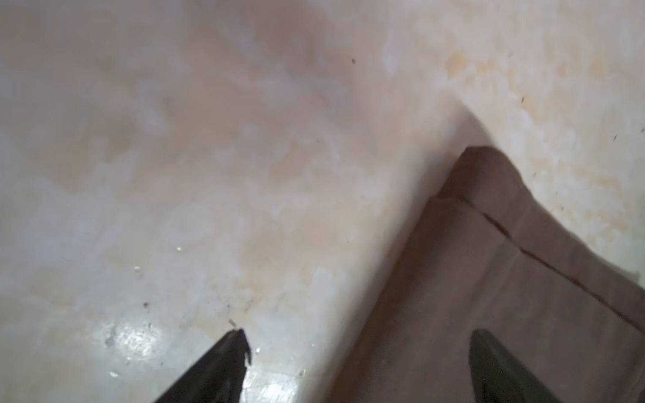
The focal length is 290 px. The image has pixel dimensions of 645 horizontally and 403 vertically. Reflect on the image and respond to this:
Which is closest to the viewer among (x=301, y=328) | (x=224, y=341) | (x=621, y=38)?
(x=224, y=341)

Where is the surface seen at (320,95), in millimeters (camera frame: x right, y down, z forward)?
(0, -60, 170)

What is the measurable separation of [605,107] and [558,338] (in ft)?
0.67

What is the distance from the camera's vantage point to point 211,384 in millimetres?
81

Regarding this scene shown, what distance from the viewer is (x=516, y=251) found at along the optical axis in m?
0.19

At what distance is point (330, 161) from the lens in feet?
0.57

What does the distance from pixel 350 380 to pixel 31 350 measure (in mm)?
156

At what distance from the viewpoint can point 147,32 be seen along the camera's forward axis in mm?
146

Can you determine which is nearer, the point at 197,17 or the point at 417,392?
the point at 197,17

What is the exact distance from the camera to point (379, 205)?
18.7 centimetres

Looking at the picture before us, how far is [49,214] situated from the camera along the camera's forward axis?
145 mm

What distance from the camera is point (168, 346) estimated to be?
0.16 meters

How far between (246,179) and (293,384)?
11.9 centimetres

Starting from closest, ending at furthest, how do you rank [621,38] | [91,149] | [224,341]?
[224,341]
[91,149]
[621,38]

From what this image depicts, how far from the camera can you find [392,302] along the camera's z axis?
0.18 m

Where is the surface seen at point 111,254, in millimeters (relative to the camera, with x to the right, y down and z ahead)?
(-100, 23, 153)

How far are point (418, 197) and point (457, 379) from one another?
4.93 inches

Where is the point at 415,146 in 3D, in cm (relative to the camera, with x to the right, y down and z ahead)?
(6.5, -3.6, 18.9)

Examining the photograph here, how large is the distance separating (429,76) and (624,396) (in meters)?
0.33

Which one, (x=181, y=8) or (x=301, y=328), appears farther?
(x=301, y=328)

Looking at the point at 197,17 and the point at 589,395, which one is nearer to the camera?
the point at 197,17

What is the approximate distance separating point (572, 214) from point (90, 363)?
0.35 metres

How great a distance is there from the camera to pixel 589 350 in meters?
0.23
